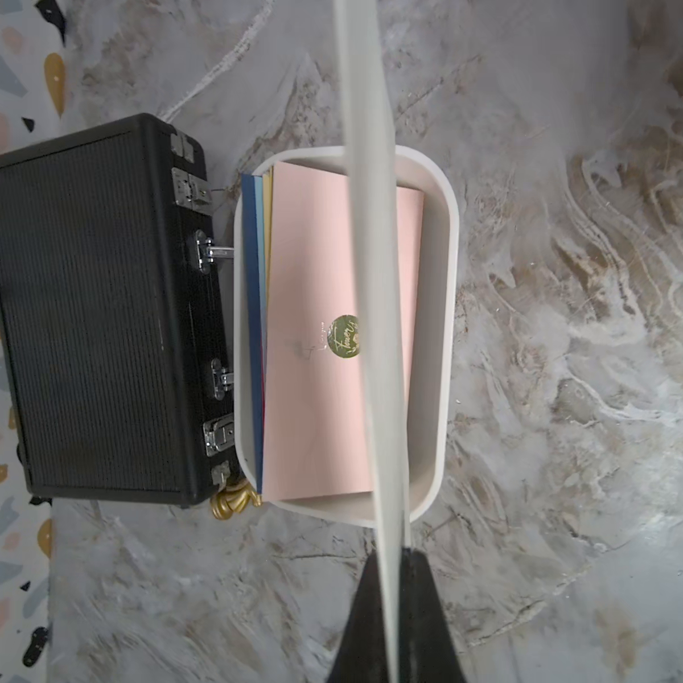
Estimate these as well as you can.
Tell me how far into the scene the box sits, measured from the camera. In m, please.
0.248
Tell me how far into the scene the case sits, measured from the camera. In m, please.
0.324
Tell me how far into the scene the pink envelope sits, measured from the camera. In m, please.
0.284
